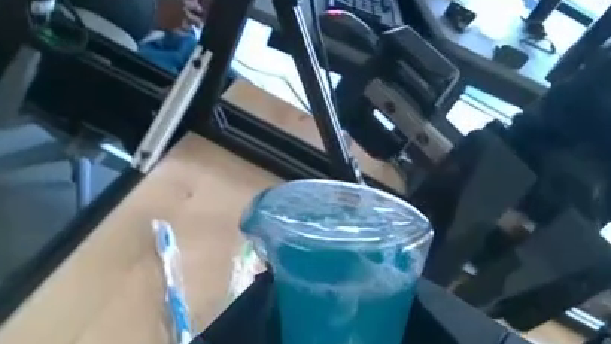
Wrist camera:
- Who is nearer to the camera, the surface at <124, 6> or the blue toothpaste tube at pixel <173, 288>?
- The blue toothpaste tube at pixel <173, 288>.
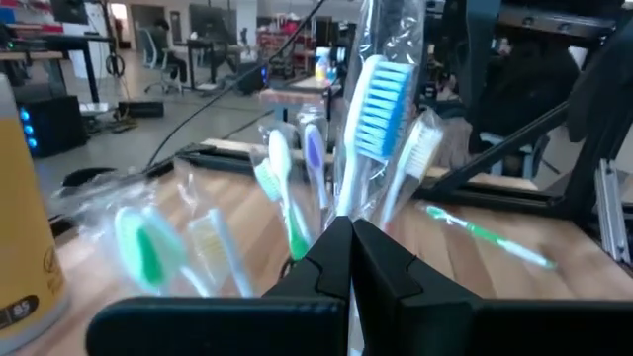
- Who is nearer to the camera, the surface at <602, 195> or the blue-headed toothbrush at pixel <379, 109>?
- The blue-headed toothbrush at pixel <379, 109>.
